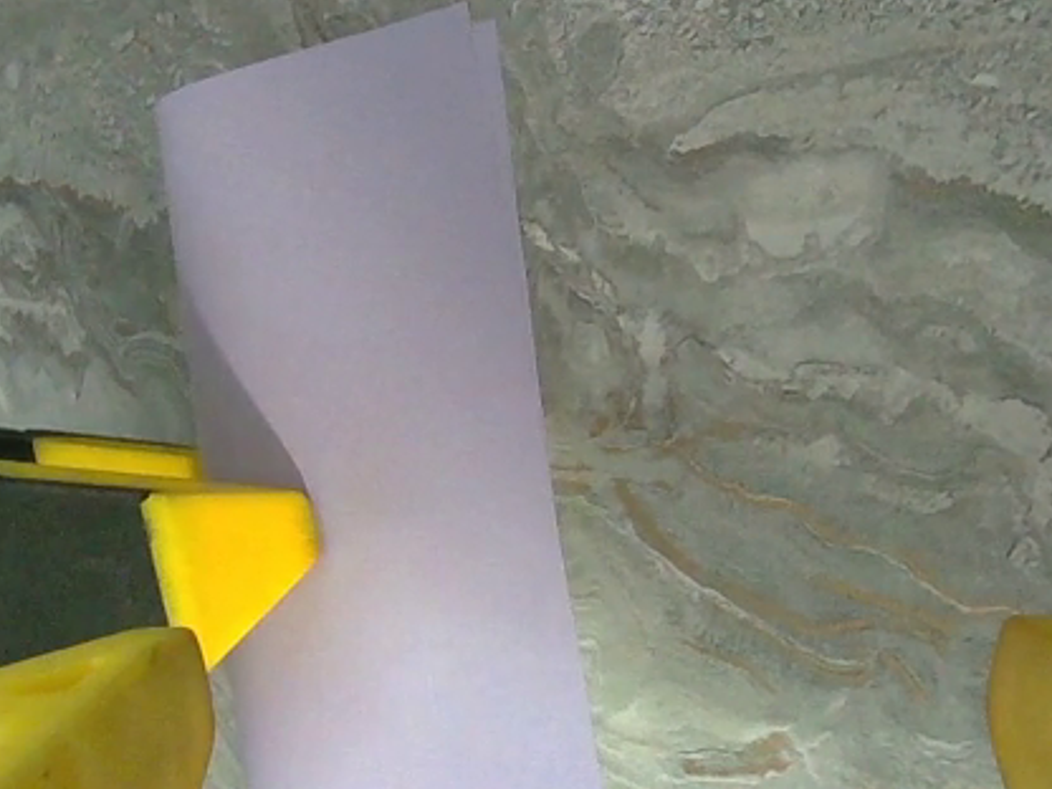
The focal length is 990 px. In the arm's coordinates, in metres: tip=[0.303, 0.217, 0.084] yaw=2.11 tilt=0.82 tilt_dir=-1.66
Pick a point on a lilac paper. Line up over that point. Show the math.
Lilac paper: pixel (421, 757)
Going straight down, the gripper lands at: (904, 535)
Gap right in the image ≈ -0.112 m
Gap up in the image ≈ -0.065 m
Image right, in the arm's axes = (cos(yaw), sin(yaw)) = (cos(2.11), sin(2.11)) = (-0.513, 0.858)
Image up, in the arm's axes = (-sin(yaw), cos(yaw)) = (-0.858, -0.513)
Move = gap right × image right + gap up × image up = -0.112 × (-0.513, 0.858) + (-0.065) × (-0.858, -0.513) = (0.113, -0.063) m
Goal = tip + move = (0.303, 0.217) + (0.113, -0.063) = (0.416, 0.154) m
Distance to move = √(0.113² + (-0.063)²) = 0.129 m
Lined up before moving (within 0.02 m)? 0.129 ≥ 0.02, so no
